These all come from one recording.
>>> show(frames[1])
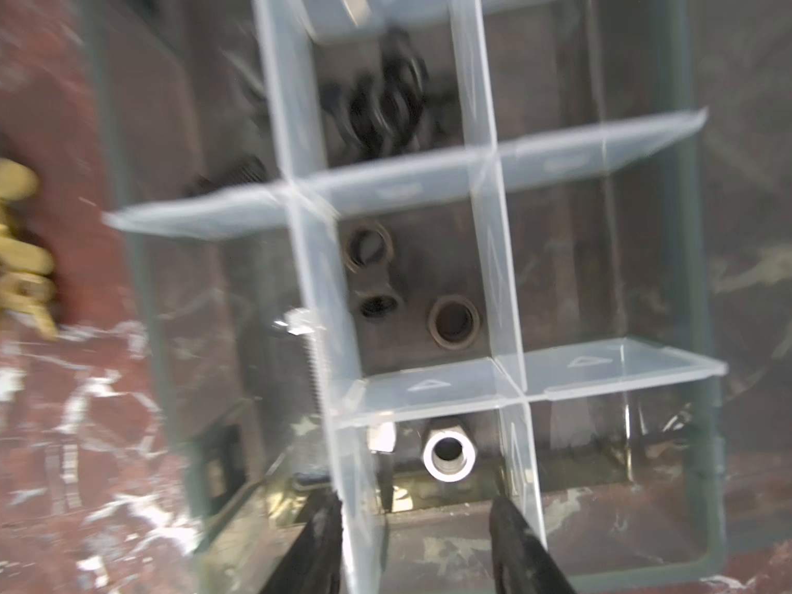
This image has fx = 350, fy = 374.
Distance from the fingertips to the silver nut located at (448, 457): 80 mm.
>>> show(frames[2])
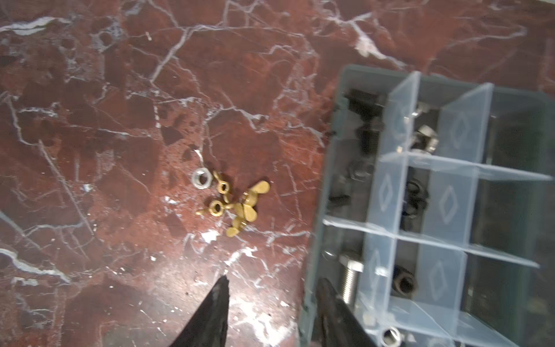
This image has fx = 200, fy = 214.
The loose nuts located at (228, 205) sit 140 mm from the gripper's fingertips.
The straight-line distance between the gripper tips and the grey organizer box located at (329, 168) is 129 mm.
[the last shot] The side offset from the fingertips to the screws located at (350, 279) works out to 90 mm right.
